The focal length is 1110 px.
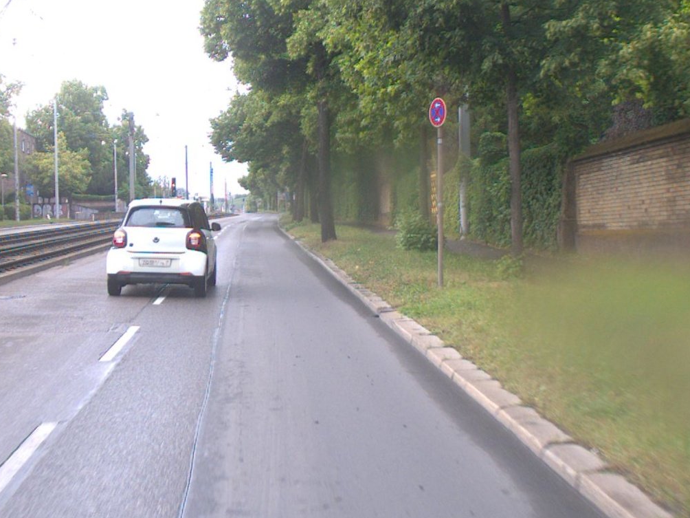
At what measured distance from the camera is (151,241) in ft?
55.8

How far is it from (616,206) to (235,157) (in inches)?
1777

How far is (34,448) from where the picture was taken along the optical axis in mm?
7001

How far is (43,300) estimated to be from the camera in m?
16.9

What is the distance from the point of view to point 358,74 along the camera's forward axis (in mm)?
26417

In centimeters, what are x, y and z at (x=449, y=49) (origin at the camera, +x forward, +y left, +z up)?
(1720, -161, 309)

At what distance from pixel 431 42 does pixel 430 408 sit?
10052mm

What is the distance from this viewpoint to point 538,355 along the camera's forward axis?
9.67m

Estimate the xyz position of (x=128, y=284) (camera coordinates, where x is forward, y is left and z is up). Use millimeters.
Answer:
(16947, 3337, -378)

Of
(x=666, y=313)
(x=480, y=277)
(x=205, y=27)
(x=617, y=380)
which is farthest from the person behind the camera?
(x=205, y=27)

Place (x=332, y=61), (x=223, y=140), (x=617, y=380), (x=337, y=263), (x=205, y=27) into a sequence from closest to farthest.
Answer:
1. (x=617, y=380)
2. (x=337, y=263)
3. (x=332, y=61)
4. (x=205, y=27)
5. (x=223, y=140)

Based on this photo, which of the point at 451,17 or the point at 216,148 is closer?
the point at 451,17

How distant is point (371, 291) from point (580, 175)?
9799 mm

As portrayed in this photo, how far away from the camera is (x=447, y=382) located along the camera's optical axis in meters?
9.88

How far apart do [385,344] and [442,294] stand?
261cm

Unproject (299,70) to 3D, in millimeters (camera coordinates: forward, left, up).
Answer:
(34935, 1452, 5684)

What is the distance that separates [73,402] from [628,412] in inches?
163

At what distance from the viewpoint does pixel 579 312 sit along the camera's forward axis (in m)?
12.8

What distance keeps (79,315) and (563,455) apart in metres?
9.78

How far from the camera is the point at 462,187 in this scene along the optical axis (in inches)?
1482

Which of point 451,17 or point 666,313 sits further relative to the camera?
point 451,17

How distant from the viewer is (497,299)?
14.8 m

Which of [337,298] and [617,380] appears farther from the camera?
[337,298]
